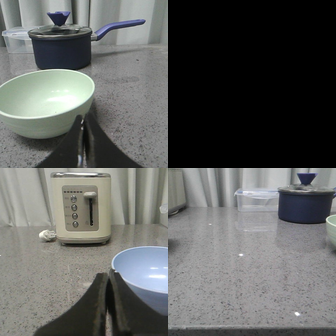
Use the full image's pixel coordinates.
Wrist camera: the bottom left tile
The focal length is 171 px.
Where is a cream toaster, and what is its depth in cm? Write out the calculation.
Position in the image: (81, 208)
Edges: (54, 208), (110, 208)
Size in pixels = 110 - 54 = 56 px
Actual size: about 14.0 cm
Distance from the camera = focal length * actual size / size in pixels = 171 * 14.0 / 56 = 42.8 cm
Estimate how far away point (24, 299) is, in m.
0.255
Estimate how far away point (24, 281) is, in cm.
30.1
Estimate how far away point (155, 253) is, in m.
0.297
